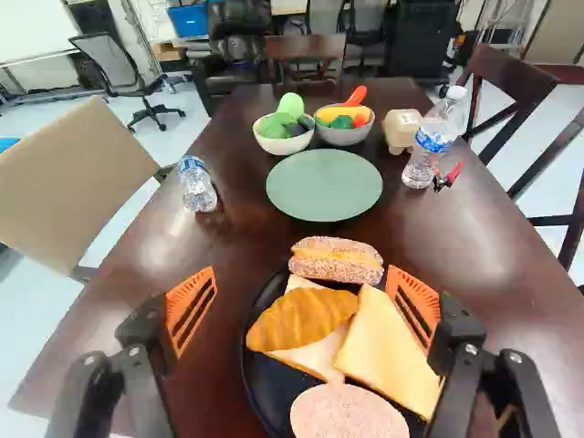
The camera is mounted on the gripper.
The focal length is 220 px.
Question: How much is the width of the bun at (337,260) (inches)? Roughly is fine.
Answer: Best guess: 2 inches.

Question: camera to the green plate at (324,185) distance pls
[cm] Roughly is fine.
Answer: Close to 49 centimeters.

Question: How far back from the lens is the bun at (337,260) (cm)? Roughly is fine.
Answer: Roughly 29 centimeters.

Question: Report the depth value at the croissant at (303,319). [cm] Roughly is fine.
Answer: 24 centimeters, roughly.

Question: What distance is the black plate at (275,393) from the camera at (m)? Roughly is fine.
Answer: I'd say 0.24 meters.

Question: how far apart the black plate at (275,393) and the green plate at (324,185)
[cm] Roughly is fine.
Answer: My estimate is 38 centimeters.

